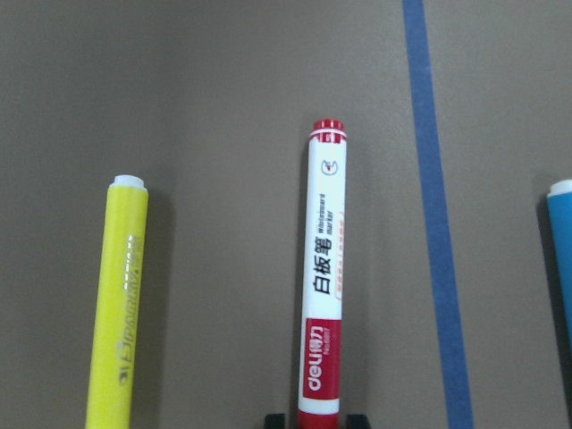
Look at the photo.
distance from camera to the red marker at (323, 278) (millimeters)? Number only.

157

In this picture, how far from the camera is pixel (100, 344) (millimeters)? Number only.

152

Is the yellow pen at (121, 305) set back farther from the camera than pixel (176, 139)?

No

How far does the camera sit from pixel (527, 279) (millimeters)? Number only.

171

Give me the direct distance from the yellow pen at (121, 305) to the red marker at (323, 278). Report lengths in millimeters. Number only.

77

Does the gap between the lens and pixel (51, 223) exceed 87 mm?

Yes

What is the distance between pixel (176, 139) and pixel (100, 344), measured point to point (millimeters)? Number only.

88

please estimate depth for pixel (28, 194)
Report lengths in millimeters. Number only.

177

